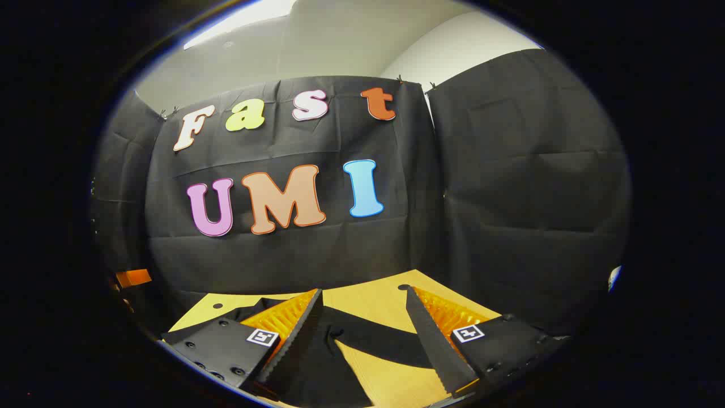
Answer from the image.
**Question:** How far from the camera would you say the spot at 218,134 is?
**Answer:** In this image, the depth of the spot at 218,134 is roughly 26.2 in.

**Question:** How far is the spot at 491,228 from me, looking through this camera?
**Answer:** The camera depth at the spot at 491,228 is 29.4 in.

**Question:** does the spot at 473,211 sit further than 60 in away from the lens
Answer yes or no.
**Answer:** No.

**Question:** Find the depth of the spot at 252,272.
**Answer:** The spot at 252,272 is at a depth of 28.8 in.

